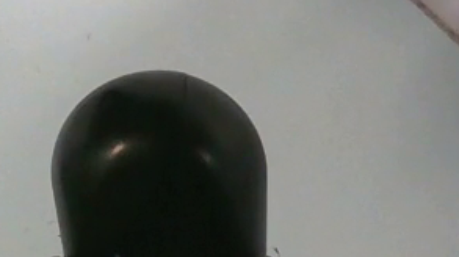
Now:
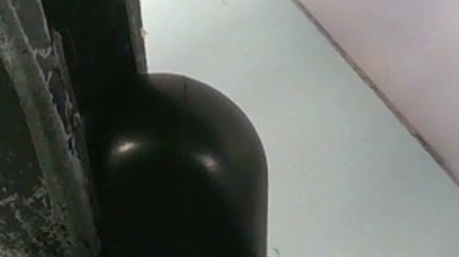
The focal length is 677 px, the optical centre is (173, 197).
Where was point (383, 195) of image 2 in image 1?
[436, 123]
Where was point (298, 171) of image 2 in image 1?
[339, 105]
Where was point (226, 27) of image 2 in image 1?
out of view
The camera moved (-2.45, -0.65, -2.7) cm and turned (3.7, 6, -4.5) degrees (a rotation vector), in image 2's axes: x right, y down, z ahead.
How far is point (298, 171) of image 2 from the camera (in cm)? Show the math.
Same point in image 1: (339, 105)
Lens distortion: small
With the camera's turn undone = (339, 105) rotated by (-3.7, -6, 4.5) degrees = (270, 161)
Parallax in x = 270 - 298 = -28 px
Pixels from centre = 270 - 173 = 97 px
Depth = (focal length * move right - pixels from centre * move ahead) / parallax = (677 * (-2.45) - 97 * (-2.7)) / (-28) = (-1658.65 - (-261.9)) / (-28) = -1396.75 / (-28) = 49.9 cm
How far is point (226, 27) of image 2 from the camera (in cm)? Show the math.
Same point in image 1: out of view, so can't triangulate
Depth ≈ 54.0 cm
